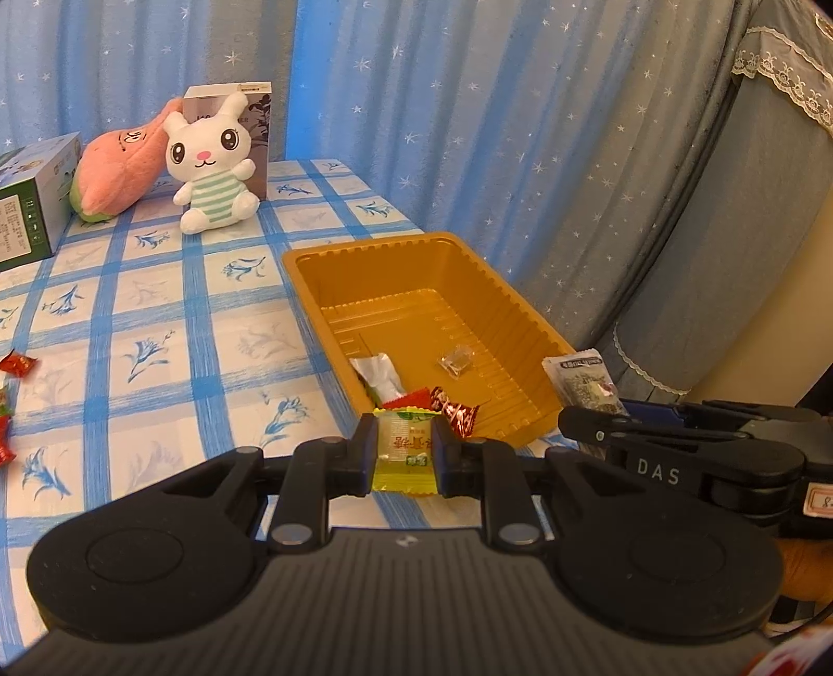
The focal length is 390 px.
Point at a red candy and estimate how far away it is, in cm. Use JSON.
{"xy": [458, 411], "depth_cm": 33.2}
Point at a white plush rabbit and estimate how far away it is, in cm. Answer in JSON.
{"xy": [214, 161], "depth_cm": 43.2}
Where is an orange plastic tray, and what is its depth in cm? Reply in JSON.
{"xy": [521, 323], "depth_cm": 38.6}
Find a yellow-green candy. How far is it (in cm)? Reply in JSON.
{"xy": [404, 458], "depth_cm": 13.2}
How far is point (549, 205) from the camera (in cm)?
101.1
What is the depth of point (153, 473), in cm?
24.3
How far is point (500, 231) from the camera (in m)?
1.042
